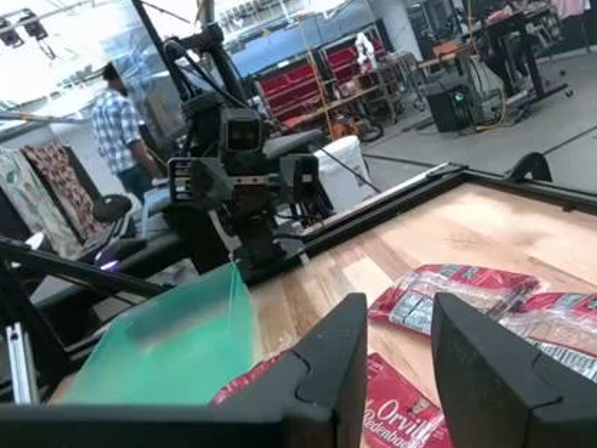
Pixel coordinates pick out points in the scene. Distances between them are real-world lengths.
Question: Next, the distance between point (466, 95) and point (307, 95). Round it.
Answer: around 1.7 metres

Question: Camera-to-point (364, 93) range? Round it.
Answer: around 5.1 metres

Question: Compute the depth of point (307, 95) in camera coordinates. Round it.
Answer: around 5.1 metres

